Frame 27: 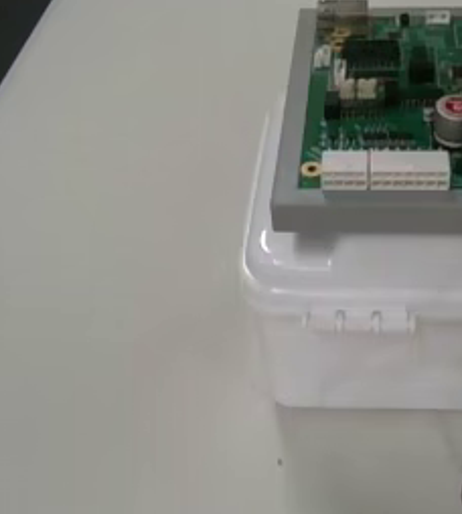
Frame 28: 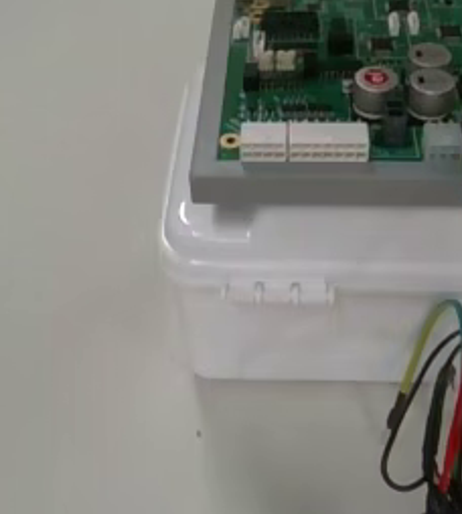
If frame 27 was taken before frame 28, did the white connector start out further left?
no
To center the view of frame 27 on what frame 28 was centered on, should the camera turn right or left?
right
